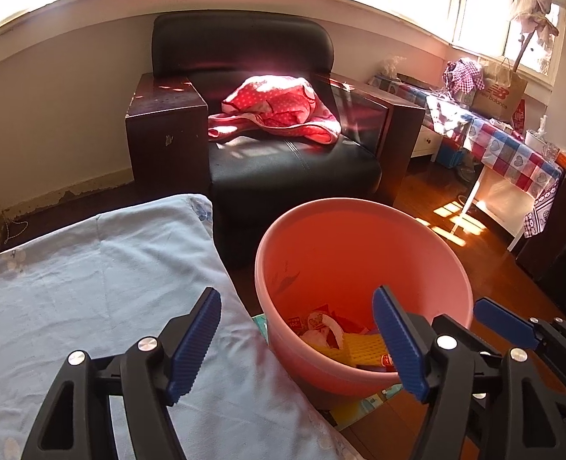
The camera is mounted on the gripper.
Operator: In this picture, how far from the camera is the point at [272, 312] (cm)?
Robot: Its depth is about 20 cm.
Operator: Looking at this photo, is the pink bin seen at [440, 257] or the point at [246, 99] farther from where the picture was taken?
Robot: The farther one is the point at [246, 99].
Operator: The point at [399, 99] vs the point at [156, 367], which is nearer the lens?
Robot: It's the point at [156, 367].
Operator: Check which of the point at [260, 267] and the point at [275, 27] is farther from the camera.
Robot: I think the point at [275, 27].
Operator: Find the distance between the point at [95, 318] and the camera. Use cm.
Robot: Depth: 21 cm.
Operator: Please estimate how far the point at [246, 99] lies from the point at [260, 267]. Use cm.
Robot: approx 71 cm
